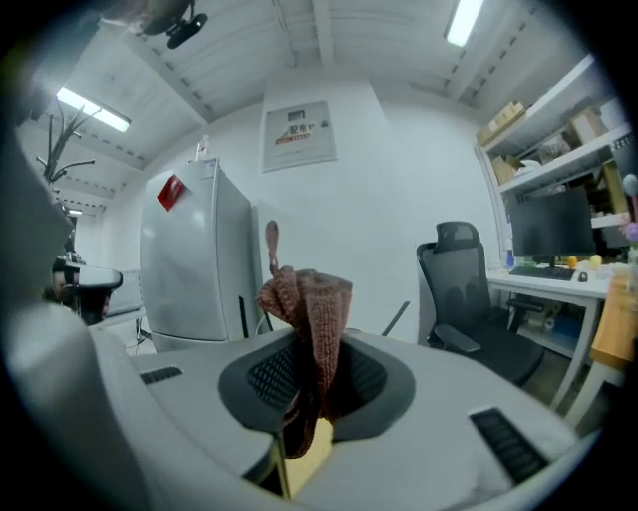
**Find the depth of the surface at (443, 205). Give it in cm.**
Approximately 93.9 cm.

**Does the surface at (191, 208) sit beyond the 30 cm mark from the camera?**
Yes.

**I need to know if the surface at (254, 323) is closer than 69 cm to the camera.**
No.

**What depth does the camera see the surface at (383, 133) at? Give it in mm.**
Approximately 798 mm.

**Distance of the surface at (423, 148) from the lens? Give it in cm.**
Approximately 96.1 cm.

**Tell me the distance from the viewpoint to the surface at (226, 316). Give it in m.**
Approximately 0.607 m.

